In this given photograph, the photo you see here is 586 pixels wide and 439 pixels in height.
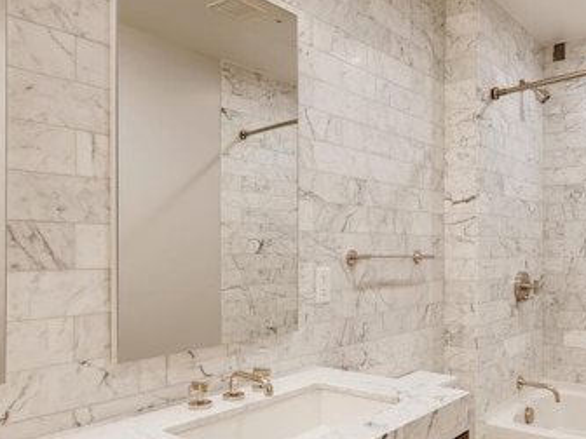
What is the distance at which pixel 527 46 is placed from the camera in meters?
3.12

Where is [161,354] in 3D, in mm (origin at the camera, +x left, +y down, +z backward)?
(349, 372, -1507)

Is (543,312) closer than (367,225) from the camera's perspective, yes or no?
No

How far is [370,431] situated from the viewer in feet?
3.93

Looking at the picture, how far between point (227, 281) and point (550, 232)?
2.42m

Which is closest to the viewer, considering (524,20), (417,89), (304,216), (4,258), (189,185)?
(4,258)

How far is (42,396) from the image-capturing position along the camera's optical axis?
1294 mm

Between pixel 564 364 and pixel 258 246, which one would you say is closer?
pixel 258 246

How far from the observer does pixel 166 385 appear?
5.00ft

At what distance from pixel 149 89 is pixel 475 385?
1.96m

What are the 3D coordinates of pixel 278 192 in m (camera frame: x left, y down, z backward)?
(0.04, -0.09, -1.87)

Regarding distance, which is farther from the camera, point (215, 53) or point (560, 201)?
point (560, 201)

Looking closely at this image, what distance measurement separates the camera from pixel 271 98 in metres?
1.85

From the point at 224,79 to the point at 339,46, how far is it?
1.99 feet

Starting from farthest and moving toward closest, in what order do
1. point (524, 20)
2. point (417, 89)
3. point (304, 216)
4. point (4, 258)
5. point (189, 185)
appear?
point (524, 20)
point (417, 89)
point (304, 216)
point (189, 185)
point (4, 258)

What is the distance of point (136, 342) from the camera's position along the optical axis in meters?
1.46

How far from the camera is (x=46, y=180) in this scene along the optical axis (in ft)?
4.36

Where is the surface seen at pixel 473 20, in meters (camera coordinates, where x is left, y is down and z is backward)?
(-0.91, -1.00, -2.61)

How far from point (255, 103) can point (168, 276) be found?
0.64m

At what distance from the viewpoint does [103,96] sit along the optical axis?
1443mm

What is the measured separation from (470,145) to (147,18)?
5.37 ft

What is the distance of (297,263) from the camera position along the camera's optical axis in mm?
1916

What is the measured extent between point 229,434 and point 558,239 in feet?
8.49
